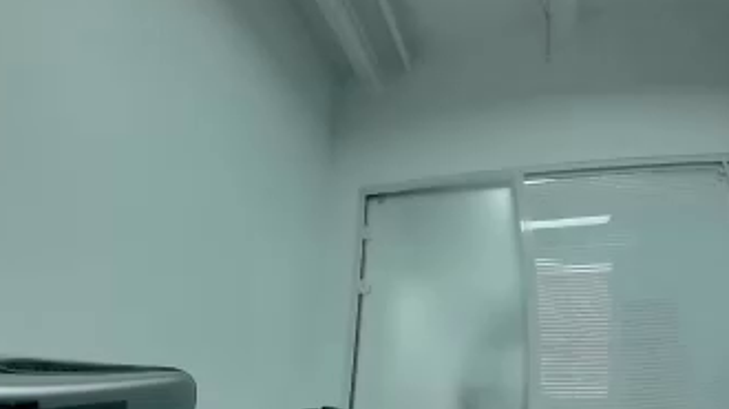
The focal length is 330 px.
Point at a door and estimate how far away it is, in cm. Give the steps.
Pixel: (440, 317)
Edges: (358, 301), (525, 312)
Size in pixels = √((525 − 358)² + (312 − 301)²) = 167 px
Physical size ≈ 91.3 cm
Depth = focal length × physical size ÷ size in pixels = 330 × 91.3 ÷ 167 = 180.4 cm
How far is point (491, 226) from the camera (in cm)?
173.1
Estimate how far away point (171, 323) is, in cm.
108.2
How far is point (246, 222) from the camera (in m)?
1.480
